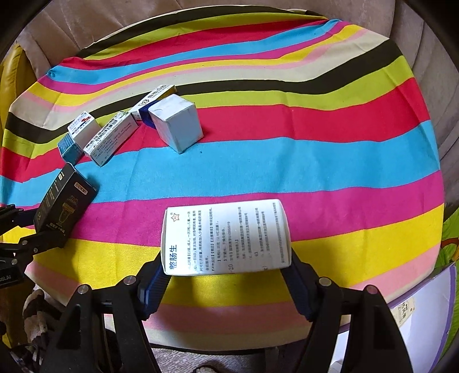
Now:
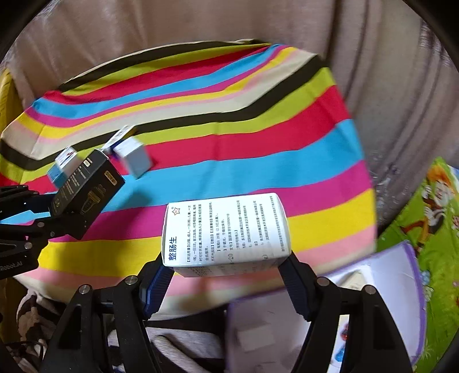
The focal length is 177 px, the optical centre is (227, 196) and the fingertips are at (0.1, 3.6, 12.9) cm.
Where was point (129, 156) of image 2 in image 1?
[171, 120]
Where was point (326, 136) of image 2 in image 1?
[409, 133]
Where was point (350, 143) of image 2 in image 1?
[432, 148]
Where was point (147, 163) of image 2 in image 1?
[197, 132]
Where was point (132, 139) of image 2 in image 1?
[175, 97]
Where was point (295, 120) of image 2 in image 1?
[373, 105]
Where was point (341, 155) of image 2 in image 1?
[422, 159]
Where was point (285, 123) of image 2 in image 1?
[362, 107]
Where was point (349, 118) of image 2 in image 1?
[429, 119]
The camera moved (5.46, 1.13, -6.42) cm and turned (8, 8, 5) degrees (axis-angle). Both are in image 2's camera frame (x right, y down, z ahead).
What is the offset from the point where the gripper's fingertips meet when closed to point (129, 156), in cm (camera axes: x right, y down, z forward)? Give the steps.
Match in image 1: (171, 120)
Lens distortion: too large to triangulate
Depth ≈ 20.0 cm
Right of the camera ≈ -12.7 cm
Down from the camera ≈ -5.3 cm
Offset = (right, down, depth) - fingertips = (-12.7, -5.3, 20.0) - (0.1, 3.6, 12.9) = (-12.8, -8.9, 7.1) cm
If I closed now, would that point be between the fingertips? no
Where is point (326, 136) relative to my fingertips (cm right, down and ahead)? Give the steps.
Match in image 1: (409, 133)
Lens distortion: too large to triangulate
Depth ≈ 22.9 cm
Right of the camera ≈ 15.3 cm
Down from the camera ≈ -9.3 cm
Offset = (right, down, depth) - fingertips = (15.3, -9.3, 22.9) - (0.1, 3.6, 12.9) = (15.2, -12.9, 10.0) cm
If I closed now, would that point be between the fingertips? no
